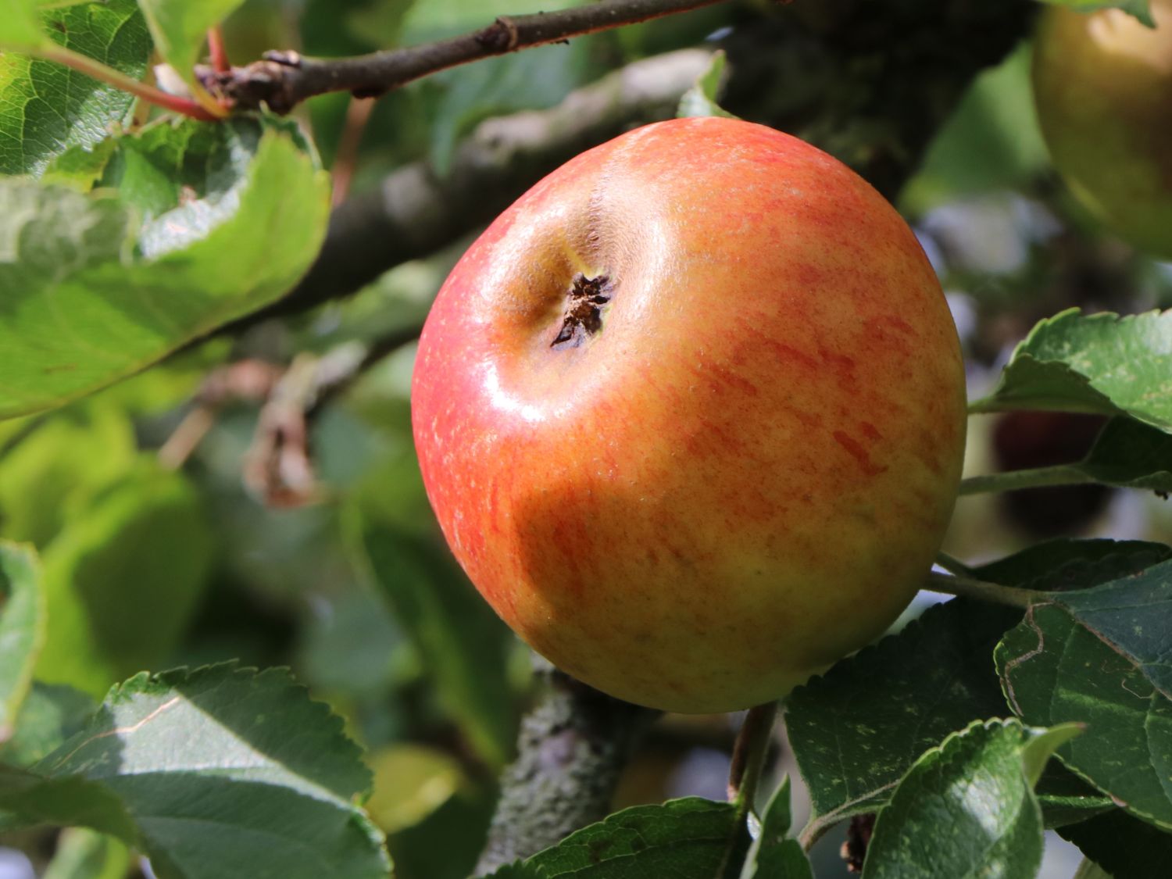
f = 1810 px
the dried calyx remnant camera depth	21.9 centimeters
distance from the dried calyx remnant at pixel (583, 309) to the thin stem at pixel (129, 83)	6.6 centimeters
the thin stem at pixel (129, 83) observed depth	23.0 centimeters
